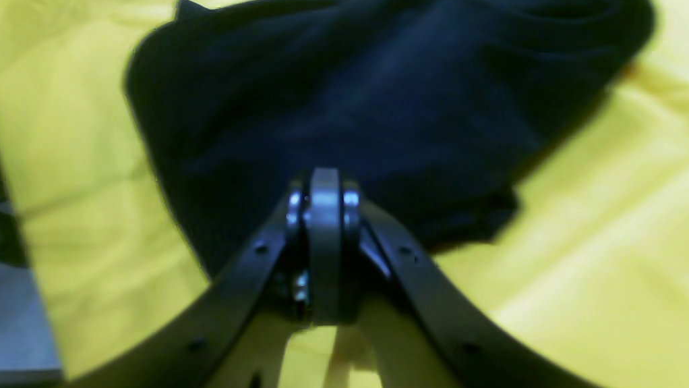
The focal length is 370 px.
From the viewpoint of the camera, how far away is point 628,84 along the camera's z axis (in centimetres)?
24.6

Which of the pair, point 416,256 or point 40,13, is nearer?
point 416,256

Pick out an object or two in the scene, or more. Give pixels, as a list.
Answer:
- T-shirt (381, 86)

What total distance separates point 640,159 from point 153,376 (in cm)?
27.8

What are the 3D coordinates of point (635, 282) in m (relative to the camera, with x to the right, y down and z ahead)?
(0.158, 0.048, 0.205)

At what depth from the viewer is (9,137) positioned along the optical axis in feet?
0.954

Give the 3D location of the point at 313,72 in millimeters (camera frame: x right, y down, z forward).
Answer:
(-20, -76, 234)

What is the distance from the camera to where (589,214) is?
22.2 cm

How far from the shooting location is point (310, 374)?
0.666ft

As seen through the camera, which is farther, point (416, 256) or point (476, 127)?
point (476, 127)

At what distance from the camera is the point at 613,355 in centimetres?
19.3

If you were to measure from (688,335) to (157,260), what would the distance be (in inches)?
12.14

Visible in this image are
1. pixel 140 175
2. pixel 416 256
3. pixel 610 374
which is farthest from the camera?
pixel 140 175

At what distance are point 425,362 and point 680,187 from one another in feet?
0.802

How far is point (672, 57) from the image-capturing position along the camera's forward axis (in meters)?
0.252

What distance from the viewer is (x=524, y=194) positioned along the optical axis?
229 millimetres

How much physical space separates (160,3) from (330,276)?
1.098ft

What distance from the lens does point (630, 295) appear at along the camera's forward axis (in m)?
0.202
